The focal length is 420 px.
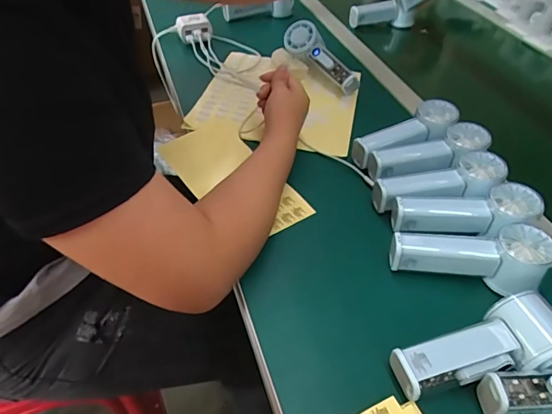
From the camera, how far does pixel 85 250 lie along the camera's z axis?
329mm

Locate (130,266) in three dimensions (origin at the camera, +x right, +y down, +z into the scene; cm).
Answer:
(-11.9, 4.8, 34.7)

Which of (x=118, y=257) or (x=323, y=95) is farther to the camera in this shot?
(x=323, y=95)

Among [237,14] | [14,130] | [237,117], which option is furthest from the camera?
[237,14]

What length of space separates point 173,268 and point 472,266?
29.5cm

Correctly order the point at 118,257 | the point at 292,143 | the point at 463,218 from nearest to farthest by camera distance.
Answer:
1. the point at 118,257
2. the point at 463,218
3. the point at 292,143

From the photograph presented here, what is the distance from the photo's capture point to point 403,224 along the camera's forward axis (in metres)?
0.47

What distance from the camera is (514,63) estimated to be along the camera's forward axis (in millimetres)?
1058

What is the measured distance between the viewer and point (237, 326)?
0.58 metres

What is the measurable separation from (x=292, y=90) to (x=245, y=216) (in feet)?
0.80

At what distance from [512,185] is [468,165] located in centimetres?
5.3

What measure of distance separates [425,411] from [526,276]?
0.582 ft

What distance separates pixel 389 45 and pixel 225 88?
0.49 meters

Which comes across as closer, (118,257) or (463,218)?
(118,257)

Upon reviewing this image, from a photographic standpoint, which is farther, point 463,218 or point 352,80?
point 352,80

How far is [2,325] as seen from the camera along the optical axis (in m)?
0.47

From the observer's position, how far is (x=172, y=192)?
0.35 m

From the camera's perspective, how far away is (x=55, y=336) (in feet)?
1.70

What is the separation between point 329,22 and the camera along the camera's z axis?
3.158 feet

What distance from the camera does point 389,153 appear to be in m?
0.54

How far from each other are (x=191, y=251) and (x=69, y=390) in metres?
0.32

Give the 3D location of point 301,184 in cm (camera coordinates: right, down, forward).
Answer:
(3.2, -2.9, 53.6)

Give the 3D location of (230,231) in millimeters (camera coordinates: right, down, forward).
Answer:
(-42, 23, 388)
